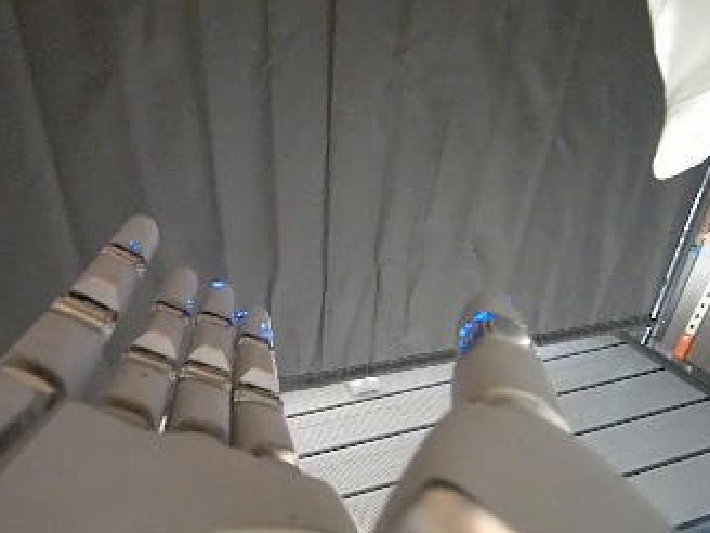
Q: Measure the straight-line distance from point x=314, y=380 to point x=646, y=326.
a. 77.7 cm
b. 203.5 cm
c. 125.7 cm
A: a. 77.7 cm
Q: Is point x=680, y=475 further back in the scene than point x=410, y=102?
a. Yes
b. No
A: a. Yes
Q: How far is point x=412, y=271 from me, looking through this camera?
a. 139.0 cm
b. 86.8 cm
A: b. 86.8 cm
